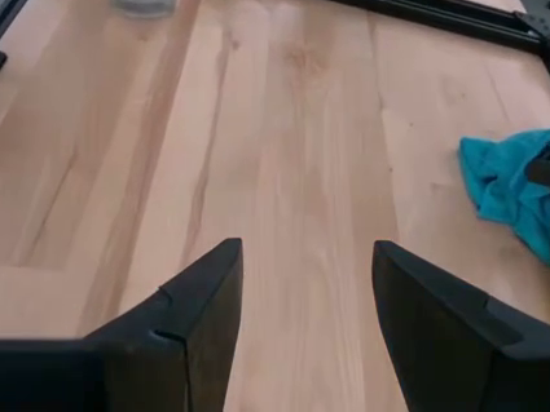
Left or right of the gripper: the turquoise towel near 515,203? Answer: right
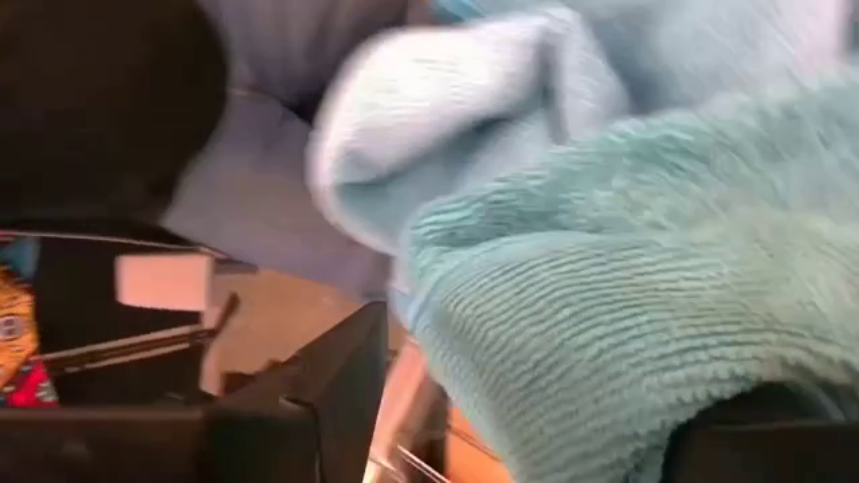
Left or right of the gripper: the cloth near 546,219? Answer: right
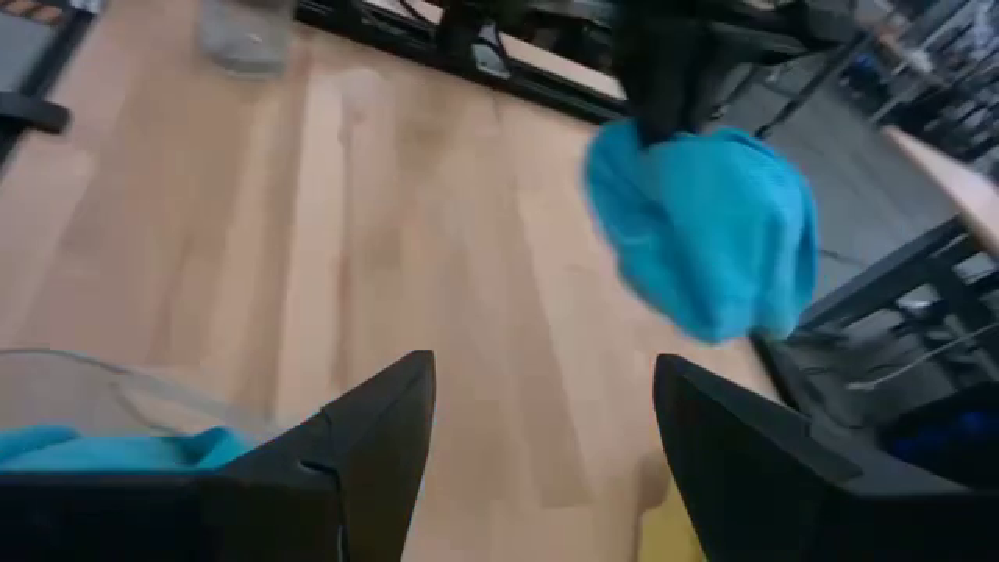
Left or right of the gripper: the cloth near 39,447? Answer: left
